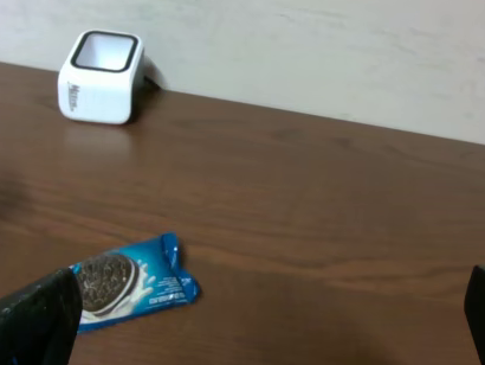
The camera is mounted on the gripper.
Must the jaws be moved left so they line up with the blue packet seen at [135, 282]?
yes
fingertips to the blue packet seen at [135, 282], forward component along the gripper's axis only (cm)?
approximately 12.7 cm
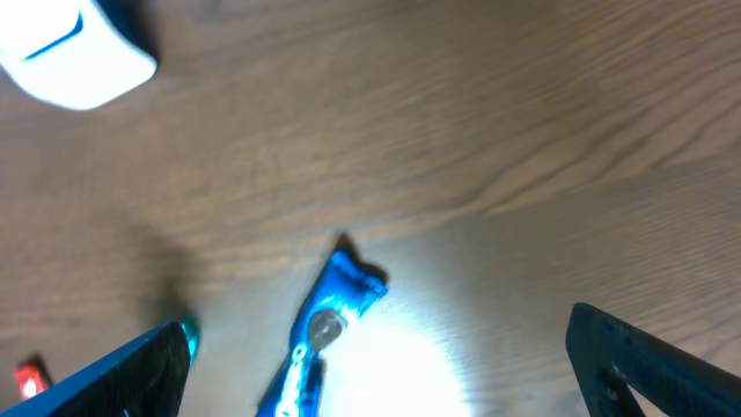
Must the jaws be moved left so they line up with the white scanner seen at [75, 59]?
yes
fingertips to the blue packet seen at [349, 289], forward component along the gripper's axis only (cm)?
approximately 19.5 cm
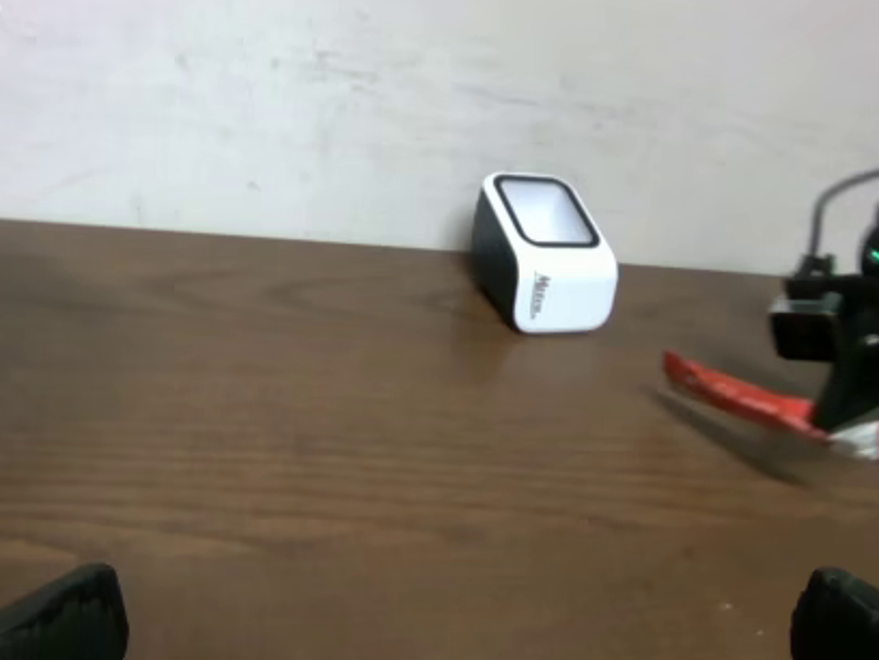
Must the jaws be moved left so they line up with the long red foil snack wrapper seen at [869, 441]?
no
fingertips to the long red foil snack wrapper seen at [869, 441], forward component along the gripper's axis only (cm)?
approximately 25.2 cm
